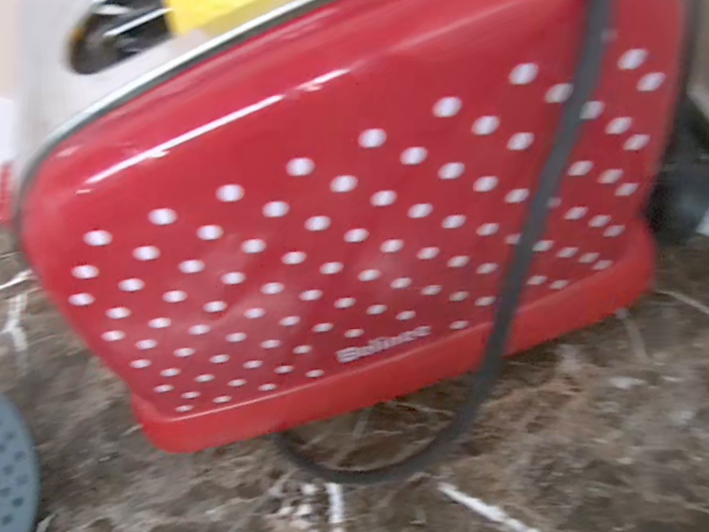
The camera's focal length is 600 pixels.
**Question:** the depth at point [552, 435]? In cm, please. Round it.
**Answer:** 30 centimetres

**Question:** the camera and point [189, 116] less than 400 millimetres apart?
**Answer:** yep

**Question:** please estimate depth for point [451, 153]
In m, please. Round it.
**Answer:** 0.21 metres

